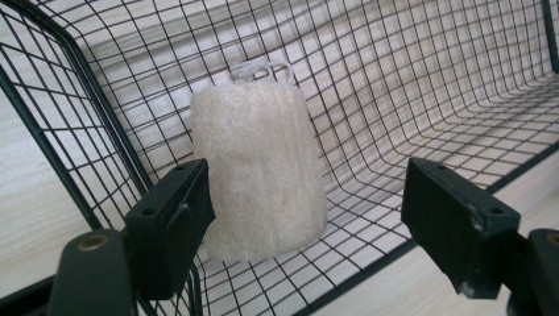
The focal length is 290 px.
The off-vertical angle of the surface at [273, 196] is 74°.
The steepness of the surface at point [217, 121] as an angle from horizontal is 30°.
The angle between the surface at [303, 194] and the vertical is 70°.
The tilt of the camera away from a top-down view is 20°.
